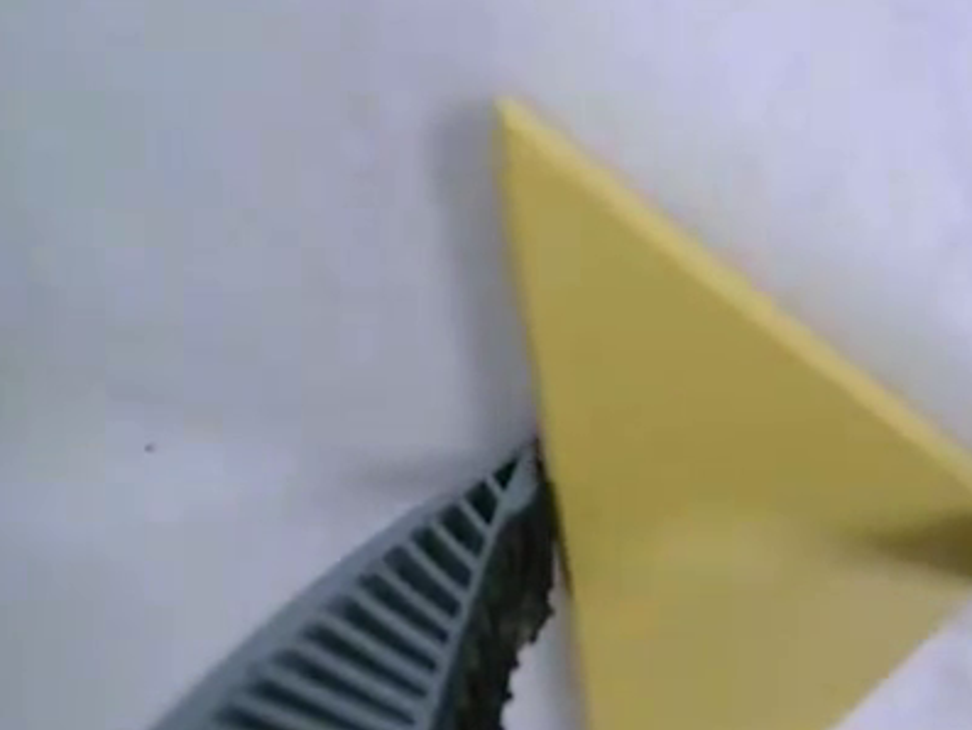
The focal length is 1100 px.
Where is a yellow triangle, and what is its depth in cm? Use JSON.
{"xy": [774, 530], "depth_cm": 11.5}
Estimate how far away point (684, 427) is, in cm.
11.2
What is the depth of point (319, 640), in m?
0.092
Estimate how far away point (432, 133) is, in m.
0.107
